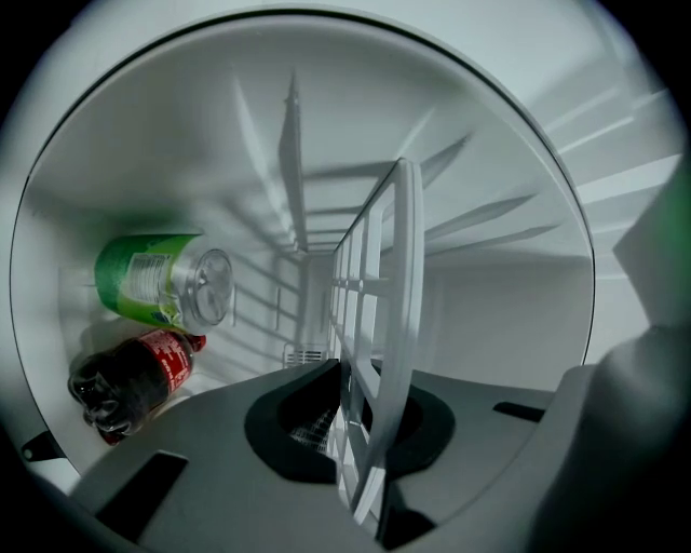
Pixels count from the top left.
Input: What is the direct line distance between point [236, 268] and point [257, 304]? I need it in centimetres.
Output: It's about 5.5 centimetres.
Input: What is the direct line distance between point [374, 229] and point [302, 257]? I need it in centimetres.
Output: It's about 15.2 centimetres.
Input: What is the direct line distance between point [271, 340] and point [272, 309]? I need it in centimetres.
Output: It's about 4.4 centimetres.
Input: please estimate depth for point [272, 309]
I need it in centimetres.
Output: It's about 20.6 centimetres away.
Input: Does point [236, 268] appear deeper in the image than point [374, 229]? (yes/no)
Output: Yes
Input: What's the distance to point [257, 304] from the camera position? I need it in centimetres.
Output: 20.2 centimetres from the camera.
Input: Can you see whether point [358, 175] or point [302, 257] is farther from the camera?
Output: I think point [302, 257].
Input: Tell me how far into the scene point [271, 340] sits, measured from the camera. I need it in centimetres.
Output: I'd estimate 20.4 centimetres.
